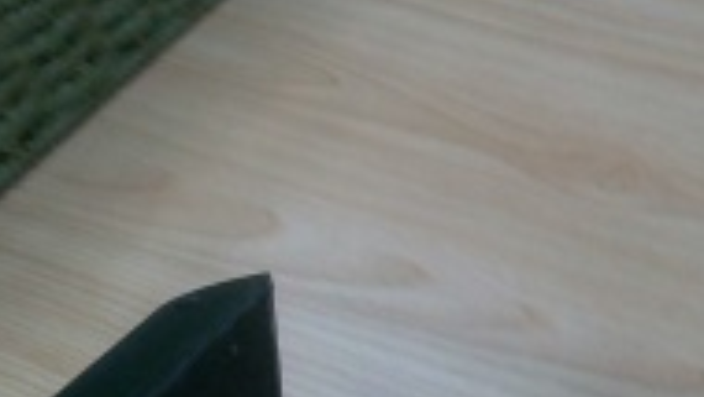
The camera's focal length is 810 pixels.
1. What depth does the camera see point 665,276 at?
20.9 cm
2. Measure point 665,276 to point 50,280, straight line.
17.3 cm
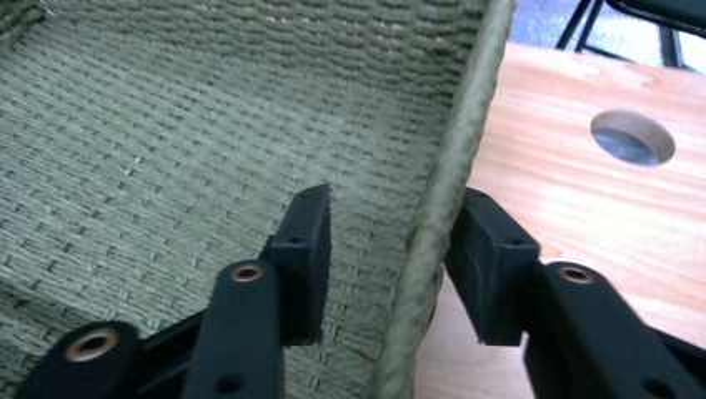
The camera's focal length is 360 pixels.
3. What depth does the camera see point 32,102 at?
26.8 cm
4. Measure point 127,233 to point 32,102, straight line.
15.9 cm
